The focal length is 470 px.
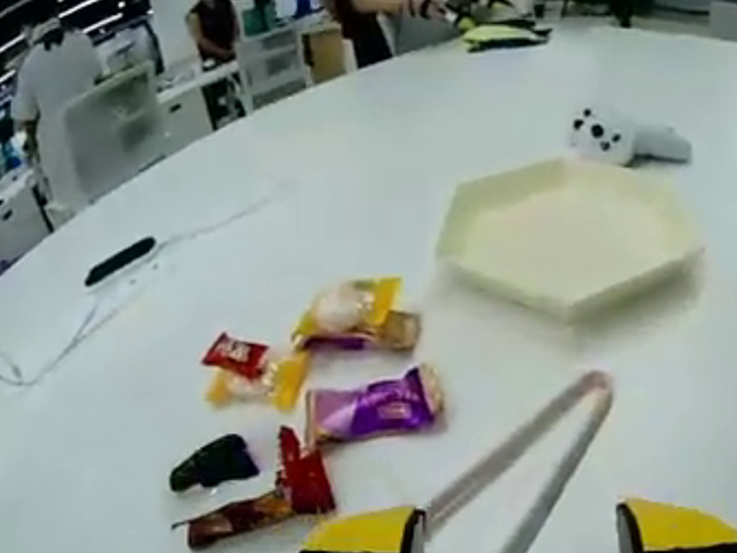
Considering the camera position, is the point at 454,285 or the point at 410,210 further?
the point at 410,210

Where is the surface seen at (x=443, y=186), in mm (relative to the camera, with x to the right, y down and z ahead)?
(79, -98, 496)

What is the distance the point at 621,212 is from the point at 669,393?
0.668 ft

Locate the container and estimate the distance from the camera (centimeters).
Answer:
[568, 239], 35.3 centimeters

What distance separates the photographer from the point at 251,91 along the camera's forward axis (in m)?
2.756

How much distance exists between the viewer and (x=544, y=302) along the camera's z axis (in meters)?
0.282

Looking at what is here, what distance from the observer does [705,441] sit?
0.183 m

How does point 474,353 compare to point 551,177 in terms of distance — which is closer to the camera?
point 474,353

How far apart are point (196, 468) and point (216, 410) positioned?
10.0 centimetres

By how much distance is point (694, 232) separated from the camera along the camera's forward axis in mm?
276

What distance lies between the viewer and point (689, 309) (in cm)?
25.8

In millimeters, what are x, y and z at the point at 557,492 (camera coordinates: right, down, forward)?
(86, 106, 195)

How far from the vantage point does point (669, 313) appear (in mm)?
261

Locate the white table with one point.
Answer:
[62,521]

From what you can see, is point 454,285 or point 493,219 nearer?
point 454,285

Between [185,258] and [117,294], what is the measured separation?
0.334ft

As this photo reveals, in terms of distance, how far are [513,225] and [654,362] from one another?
18.7 centimetres

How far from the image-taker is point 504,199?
1.372 feet

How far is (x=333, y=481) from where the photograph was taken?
0.241 m
